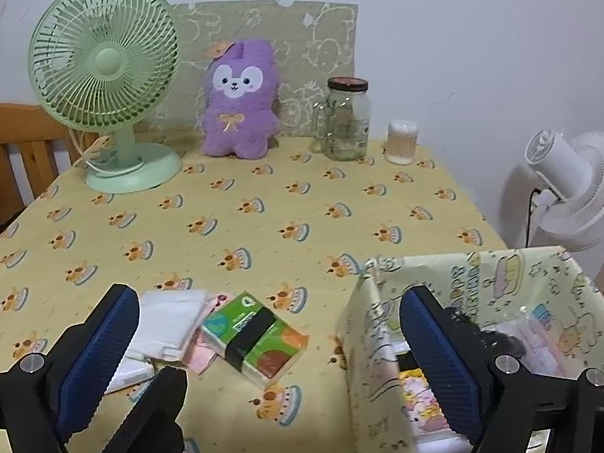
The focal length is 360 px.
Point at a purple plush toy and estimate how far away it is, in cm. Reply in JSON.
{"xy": [240, 122], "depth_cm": 60.4}
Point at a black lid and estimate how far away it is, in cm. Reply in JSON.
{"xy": [340, 82], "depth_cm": 57.4}
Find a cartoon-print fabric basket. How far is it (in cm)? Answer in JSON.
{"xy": [541, 285], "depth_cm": 23.9}
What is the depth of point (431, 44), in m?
0.63
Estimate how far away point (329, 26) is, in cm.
62.7
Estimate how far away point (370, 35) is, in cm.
62.9
